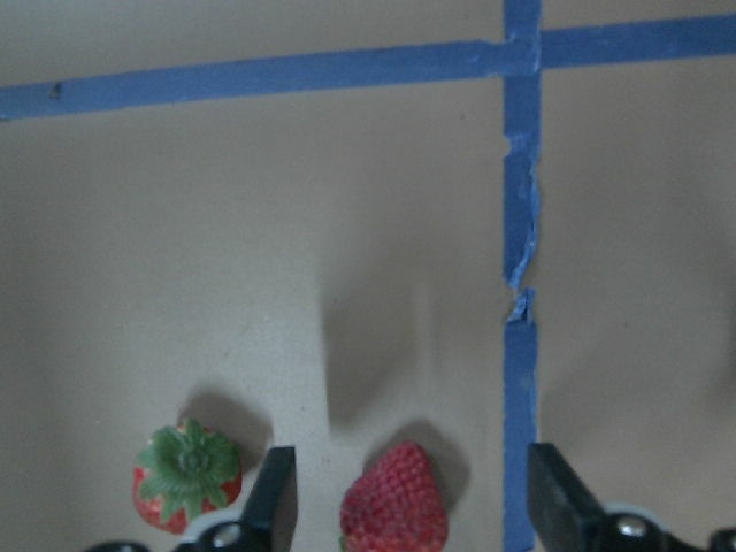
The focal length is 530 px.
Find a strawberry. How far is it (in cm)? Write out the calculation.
Position in the image: (392, 511)
Edge pixels: (344, 496), (439, 496)
Span in pixels = 439 - 344 = 95 px
Physical span: about 3.3 cm
Distance = focal length * physical span / span in pixels = 530 * 3.3 / 95 = 18.4 cm
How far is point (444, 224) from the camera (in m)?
0.178
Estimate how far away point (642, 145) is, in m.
0.169
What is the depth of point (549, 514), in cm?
13.4
